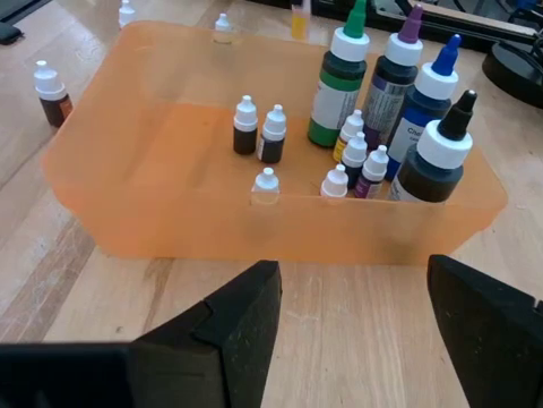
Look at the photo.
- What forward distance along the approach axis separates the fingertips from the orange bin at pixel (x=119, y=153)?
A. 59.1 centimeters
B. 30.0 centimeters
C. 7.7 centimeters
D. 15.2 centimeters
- D.
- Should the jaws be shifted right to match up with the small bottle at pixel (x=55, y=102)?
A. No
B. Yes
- A.
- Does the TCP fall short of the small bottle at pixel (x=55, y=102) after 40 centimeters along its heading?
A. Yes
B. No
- B.
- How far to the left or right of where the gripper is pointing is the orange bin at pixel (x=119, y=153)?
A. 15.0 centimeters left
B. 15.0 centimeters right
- A.
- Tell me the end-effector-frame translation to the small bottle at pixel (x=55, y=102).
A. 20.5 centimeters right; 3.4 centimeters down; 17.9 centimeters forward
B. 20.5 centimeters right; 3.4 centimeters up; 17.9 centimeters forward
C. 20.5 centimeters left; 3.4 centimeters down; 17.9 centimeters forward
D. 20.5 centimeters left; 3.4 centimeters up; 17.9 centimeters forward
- D.
